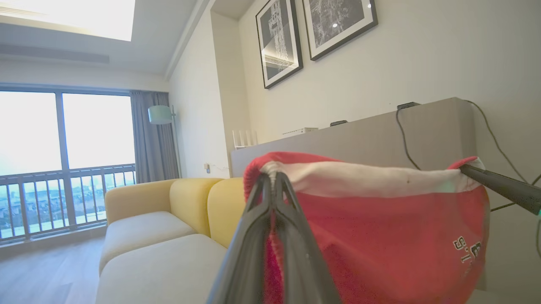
From this vantage point, how far off is the surface at <141, 25>? No need to be exact.
Close to 7 ft.
If you measured straight from the surface at <144, 174> to the surface at <133, 257> with a ruler, what would you get? No need to be exact.
They're about 8 ft apart.
Tell me how far into the scene the surface at <56, 247> sits, measured from the camera. No need to be exact.
Depth: 8 ft.
Who's closer to the camera, the surface at <77, 163> or the surface at <133, 257>?
The surface at <133, 257>, it seems.
What's the camera depth reading for the surface at <144, 174>? No need to be exact.
10 ft from the camera.
